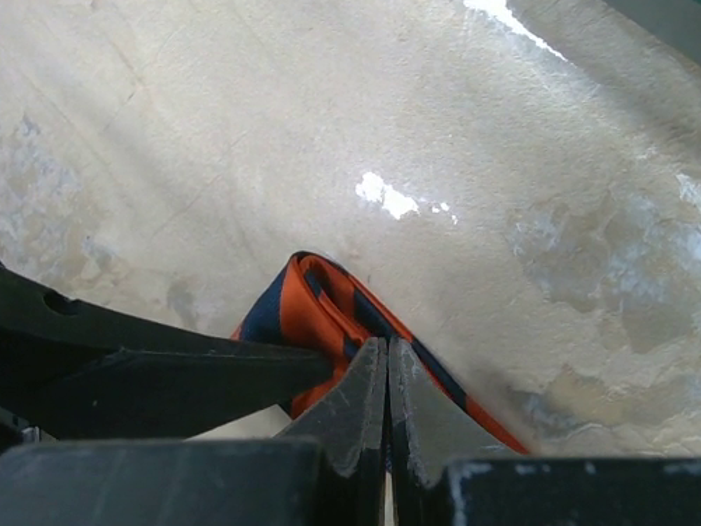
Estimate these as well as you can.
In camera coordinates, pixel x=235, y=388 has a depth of 16.7 cm.
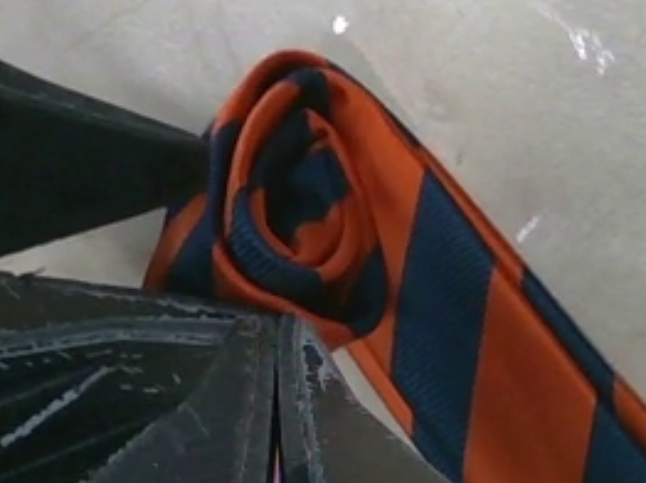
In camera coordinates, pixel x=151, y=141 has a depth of 19.2 cm.
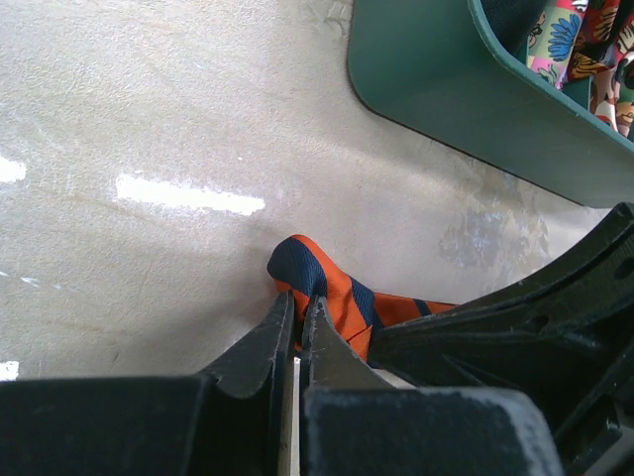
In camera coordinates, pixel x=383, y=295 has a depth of 20.5 cm.
